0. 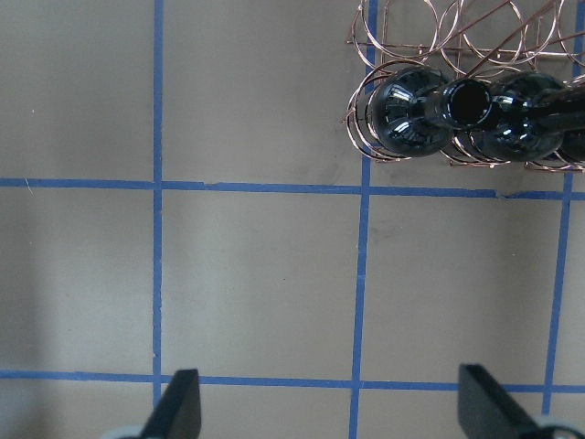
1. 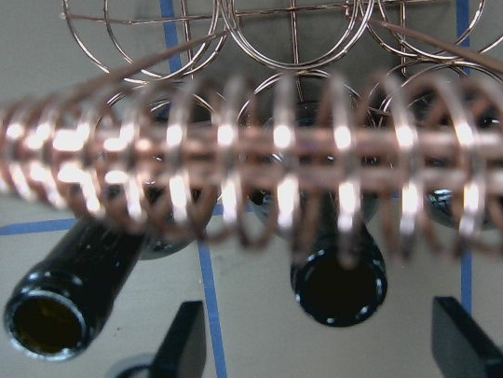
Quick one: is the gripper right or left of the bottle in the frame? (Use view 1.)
right
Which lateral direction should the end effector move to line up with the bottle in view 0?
right
